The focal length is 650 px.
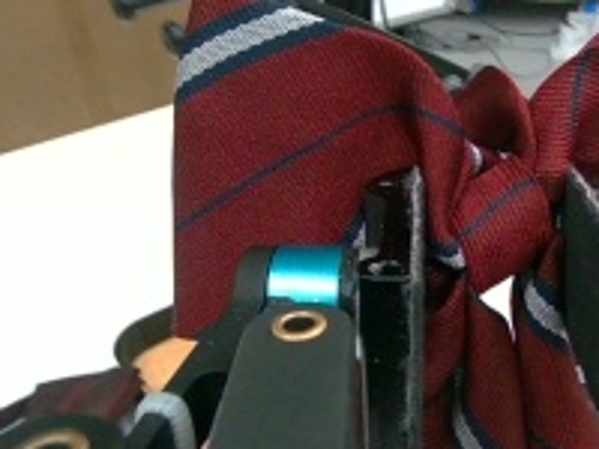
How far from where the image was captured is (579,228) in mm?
85

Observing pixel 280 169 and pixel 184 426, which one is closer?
pixel 184 426

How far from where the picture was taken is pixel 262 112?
9.3cm

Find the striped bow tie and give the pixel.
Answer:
(495, 211)

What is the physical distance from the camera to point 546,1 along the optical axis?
260.1cm

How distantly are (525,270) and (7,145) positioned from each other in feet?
6.553

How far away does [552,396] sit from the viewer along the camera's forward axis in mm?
91

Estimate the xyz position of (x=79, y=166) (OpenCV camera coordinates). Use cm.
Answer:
(-16.7, -4.6, 54.4)

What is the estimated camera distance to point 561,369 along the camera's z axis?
92mm

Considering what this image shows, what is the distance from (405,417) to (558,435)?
0.091 feet

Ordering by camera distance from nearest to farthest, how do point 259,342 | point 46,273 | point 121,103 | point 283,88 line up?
point 259,342, point 283,88, point 46,273, point 121,103

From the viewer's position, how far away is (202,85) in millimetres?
96

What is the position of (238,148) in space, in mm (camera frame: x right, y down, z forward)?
(-8, -11, 95)

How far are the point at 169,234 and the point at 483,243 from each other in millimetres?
379

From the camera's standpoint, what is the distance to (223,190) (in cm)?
9.8

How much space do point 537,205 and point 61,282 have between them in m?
0.377

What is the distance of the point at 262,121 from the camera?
93mm

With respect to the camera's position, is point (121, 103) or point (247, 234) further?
point (121, 103)
